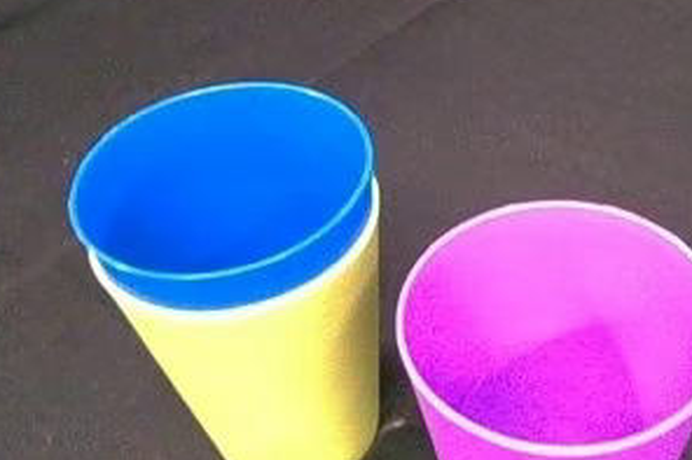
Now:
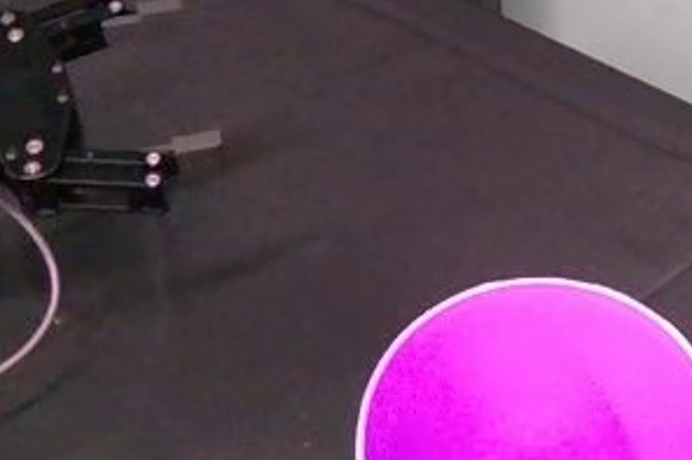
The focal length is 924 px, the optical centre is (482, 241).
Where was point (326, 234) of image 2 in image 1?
out of view
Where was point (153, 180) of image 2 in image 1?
out of view
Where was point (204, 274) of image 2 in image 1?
out of view
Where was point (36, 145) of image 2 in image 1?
out of view
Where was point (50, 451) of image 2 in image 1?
out of view
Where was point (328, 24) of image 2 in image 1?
out of view
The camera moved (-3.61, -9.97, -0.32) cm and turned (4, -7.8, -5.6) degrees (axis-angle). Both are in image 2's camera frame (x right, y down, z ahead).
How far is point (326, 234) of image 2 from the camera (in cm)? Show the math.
Match in image 1: out of view, so can't triangulate
Depth ≈ 47.3 cm
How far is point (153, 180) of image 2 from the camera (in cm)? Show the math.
Match in image 1: out of view, so can't triangulate
Depth ≈ 34.2 cm
